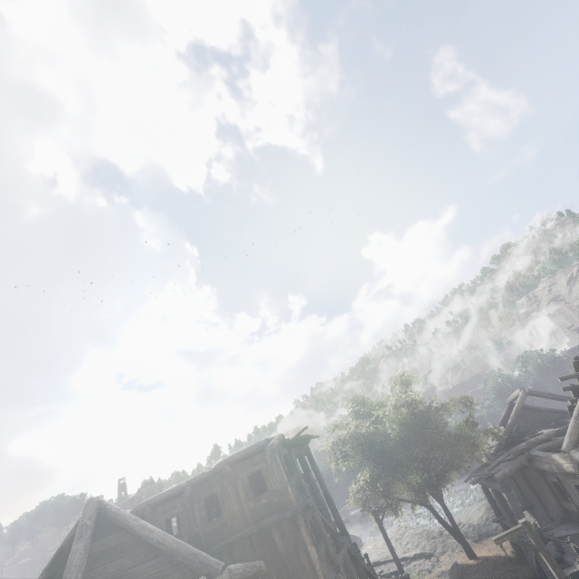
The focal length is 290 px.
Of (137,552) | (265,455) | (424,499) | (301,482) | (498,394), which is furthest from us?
(498,394)

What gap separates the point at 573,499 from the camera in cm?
1422

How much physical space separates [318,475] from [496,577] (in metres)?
12.0

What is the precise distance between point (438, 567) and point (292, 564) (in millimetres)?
17898

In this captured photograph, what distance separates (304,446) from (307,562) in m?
6.98

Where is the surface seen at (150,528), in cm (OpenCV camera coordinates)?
(-440, 757, 916)

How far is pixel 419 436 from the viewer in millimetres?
23641

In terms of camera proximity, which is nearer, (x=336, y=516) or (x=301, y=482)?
(x=301, y=482)

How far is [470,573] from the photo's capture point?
62.1 ft

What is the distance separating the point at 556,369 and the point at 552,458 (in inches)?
2235

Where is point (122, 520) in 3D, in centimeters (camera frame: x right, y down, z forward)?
(-545, 754, 945)

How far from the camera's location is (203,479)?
1388 cm

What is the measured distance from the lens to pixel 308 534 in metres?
12.0

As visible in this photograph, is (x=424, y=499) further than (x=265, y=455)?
Yes

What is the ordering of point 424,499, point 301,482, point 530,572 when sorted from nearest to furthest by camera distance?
point 301,482 < point 530,572 < point 424,499

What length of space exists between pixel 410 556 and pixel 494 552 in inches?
277

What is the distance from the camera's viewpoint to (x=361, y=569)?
16109 mm

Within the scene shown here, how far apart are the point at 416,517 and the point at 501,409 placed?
2916cm

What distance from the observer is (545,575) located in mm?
15977

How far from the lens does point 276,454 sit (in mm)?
13625

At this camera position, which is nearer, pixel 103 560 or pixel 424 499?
pixel 103 560

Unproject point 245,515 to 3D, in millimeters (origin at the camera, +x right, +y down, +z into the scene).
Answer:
(-1940, 9978, 12797)

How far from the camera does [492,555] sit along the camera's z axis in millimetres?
20172
